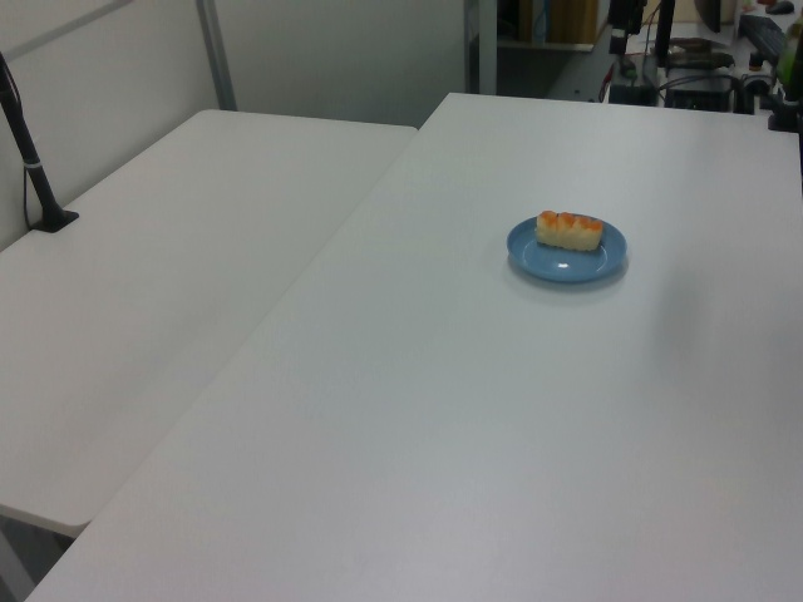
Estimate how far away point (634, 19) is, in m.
1.099
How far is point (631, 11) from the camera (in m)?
1.009
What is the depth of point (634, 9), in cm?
101.0
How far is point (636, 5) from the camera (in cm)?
100.7
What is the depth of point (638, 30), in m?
1.105
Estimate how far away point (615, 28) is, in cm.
101.9
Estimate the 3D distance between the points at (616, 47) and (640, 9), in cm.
10.1
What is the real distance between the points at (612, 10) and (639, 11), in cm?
12.1
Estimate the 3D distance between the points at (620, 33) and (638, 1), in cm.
4.3
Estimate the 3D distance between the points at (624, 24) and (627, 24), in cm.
0.7
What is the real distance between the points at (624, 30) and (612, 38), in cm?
1.7
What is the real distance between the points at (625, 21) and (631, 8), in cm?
3.2
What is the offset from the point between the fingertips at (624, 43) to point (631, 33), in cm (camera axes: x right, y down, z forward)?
2.0, -2.5, 3.0
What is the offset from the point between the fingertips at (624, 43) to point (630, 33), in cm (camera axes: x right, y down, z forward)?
1.8, -2.5, 3.1
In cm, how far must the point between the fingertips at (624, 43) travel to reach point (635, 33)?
4.4
